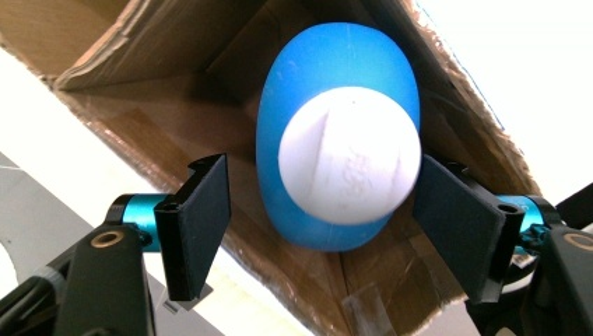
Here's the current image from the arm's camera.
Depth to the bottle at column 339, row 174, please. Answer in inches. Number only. 2.5
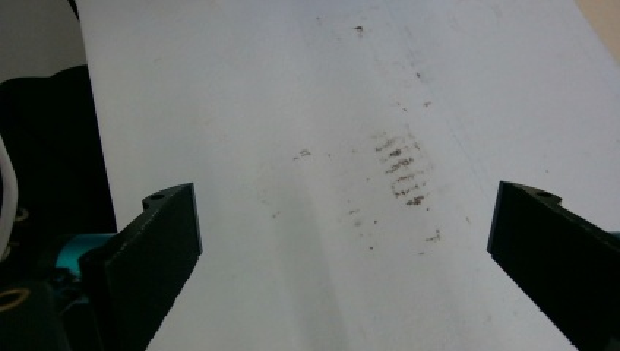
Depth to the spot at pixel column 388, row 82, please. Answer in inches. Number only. 11.9
